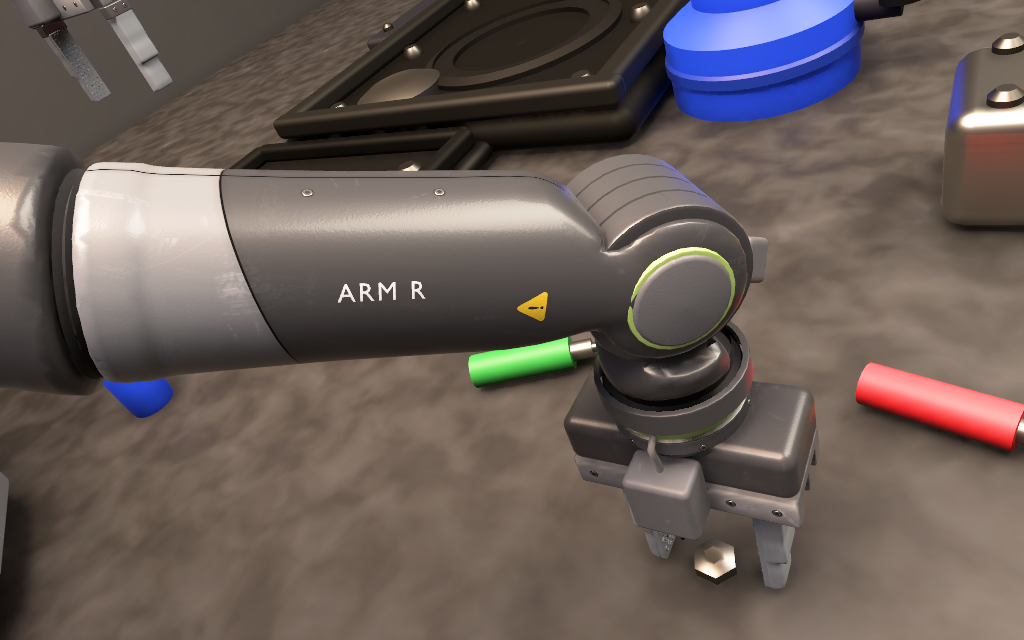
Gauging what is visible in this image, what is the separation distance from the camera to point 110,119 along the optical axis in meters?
1.778

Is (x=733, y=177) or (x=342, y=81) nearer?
(x=733, y=177)

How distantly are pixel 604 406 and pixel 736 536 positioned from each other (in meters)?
0.162

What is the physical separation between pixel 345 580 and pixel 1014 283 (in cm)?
51.4

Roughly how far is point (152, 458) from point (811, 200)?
2.178ft

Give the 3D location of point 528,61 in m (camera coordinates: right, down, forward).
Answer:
(0.024, -0.376, 1.021)

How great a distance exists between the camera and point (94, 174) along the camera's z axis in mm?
212

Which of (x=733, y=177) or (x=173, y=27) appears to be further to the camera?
(x=173, y=27)

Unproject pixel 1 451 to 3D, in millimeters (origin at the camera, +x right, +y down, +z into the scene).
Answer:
(-559, 144, 769)

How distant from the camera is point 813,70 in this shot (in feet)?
2.472

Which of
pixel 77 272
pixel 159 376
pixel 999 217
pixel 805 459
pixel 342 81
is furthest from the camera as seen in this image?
pixel 342 81

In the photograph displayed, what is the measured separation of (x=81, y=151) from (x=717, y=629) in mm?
1876

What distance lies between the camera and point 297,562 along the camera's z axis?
512mm

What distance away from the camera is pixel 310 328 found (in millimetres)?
224

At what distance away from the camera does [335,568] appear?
497 mm

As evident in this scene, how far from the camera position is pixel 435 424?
1.896 ft

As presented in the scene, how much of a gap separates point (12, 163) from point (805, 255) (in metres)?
0.551

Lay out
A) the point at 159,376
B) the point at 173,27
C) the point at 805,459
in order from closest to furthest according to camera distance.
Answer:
the point at 159,376 → the point at 805,459 → the point at 173,27

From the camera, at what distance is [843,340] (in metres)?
0.507

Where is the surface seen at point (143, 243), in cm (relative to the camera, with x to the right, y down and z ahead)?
(-10.7, -2.2, 20.4)

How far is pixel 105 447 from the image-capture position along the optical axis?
2.326 ft

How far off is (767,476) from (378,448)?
0.355 m

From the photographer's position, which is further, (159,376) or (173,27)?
(173,27)
